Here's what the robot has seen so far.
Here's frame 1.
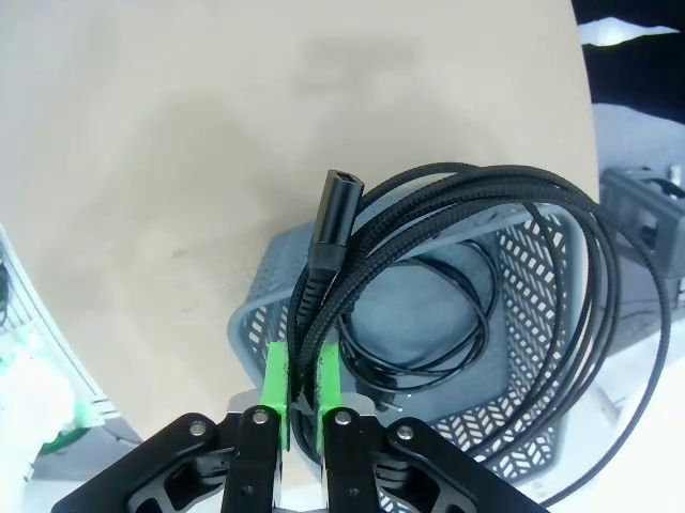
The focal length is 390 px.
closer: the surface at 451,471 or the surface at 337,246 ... The surface at 451,471.
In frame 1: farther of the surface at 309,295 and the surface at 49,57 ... The surface at 49,57.
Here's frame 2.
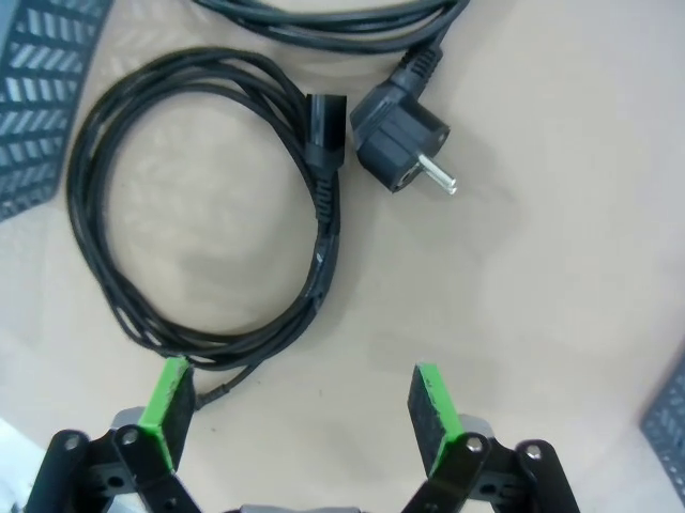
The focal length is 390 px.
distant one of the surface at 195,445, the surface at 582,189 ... The surface at 195,445.
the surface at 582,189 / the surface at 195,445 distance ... 296 millimeters.
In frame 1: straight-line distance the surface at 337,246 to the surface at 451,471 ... 74 millimeters.
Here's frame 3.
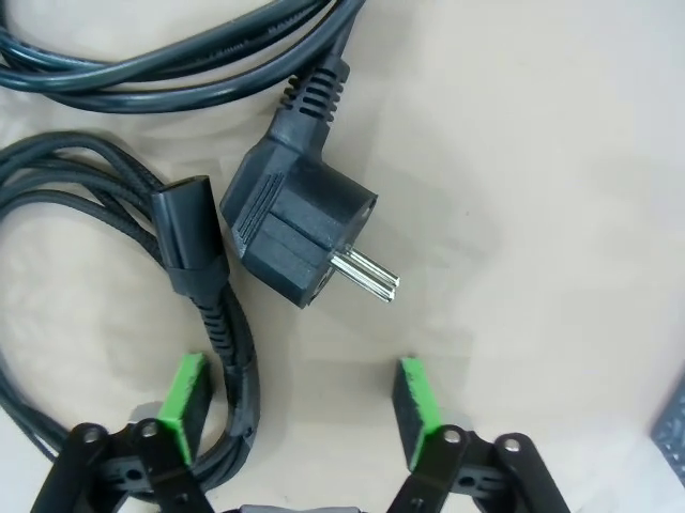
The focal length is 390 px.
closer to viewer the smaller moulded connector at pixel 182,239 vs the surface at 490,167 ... The smaller moulded connector at pixel 182,239.
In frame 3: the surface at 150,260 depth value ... 124 millimeters.
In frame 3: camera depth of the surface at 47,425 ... 144 millimeters.
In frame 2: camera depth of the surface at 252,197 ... 188 millimeters.
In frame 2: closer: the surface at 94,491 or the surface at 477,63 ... The surface at 94,491.
